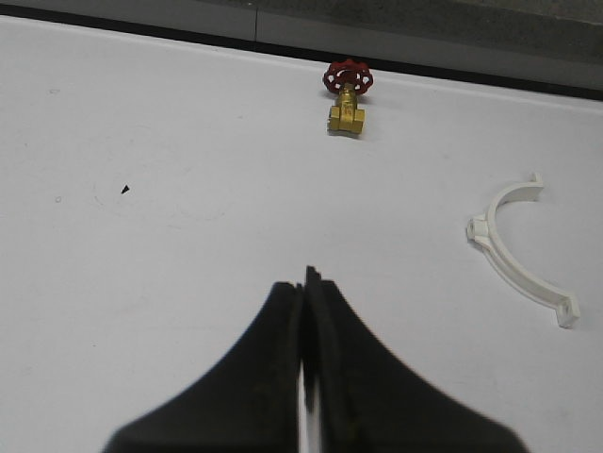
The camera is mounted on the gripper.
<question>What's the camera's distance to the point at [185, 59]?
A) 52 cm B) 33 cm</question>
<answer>A</answer>
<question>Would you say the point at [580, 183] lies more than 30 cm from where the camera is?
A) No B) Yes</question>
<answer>B</answer>
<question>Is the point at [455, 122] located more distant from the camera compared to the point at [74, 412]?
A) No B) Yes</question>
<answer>B</answer>
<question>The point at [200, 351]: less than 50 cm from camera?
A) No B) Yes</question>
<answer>B</answer>
